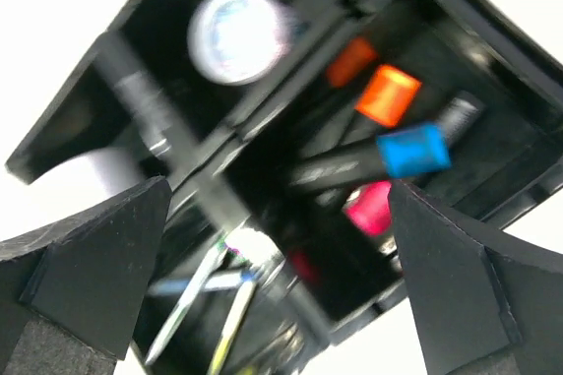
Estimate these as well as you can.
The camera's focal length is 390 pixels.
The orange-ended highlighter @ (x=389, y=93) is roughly 1.1 inches across.
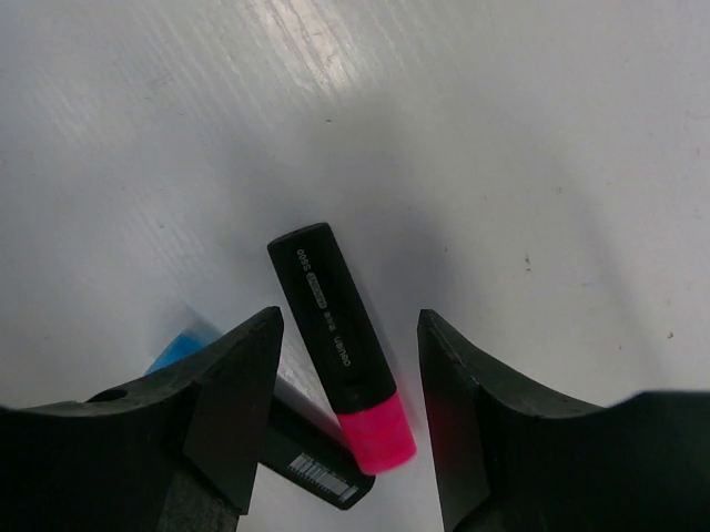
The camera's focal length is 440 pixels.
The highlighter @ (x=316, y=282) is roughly 1.0 inches across.
